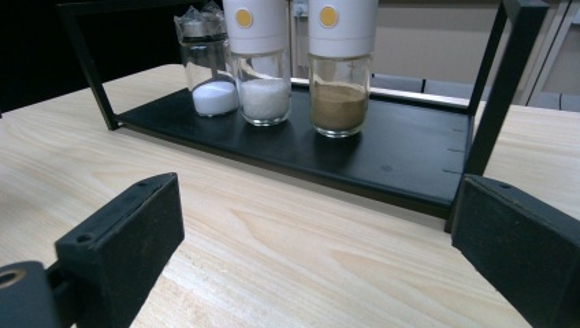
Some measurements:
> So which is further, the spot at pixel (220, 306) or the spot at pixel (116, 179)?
The spot at pixel (116, 179)
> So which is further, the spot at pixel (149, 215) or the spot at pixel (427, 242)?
The spot at pixel (427, 242)
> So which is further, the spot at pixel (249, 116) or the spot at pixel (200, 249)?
The spot at pixel (249, 116)
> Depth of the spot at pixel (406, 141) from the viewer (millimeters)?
About 294 millimeters
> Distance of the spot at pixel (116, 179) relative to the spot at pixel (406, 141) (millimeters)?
About 282 millimeters
